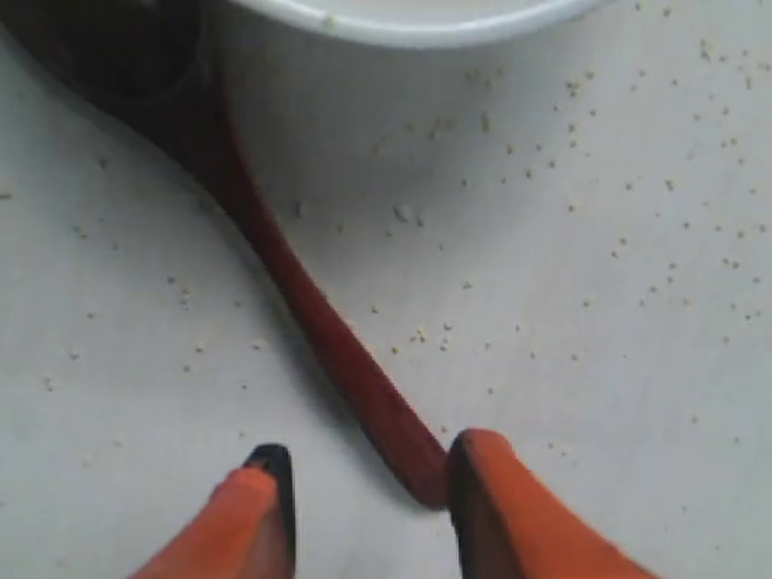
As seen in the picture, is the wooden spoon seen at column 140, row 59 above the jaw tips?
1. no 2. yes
2.
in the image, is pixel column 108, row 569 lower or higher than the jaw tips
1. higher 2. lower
2.
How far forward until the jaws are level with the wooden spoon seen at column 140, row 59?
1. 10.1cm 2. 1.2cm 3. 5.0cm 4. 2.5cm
3.
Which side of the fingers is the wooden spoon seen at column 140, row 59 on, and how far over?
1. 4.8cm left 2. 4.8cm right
1.
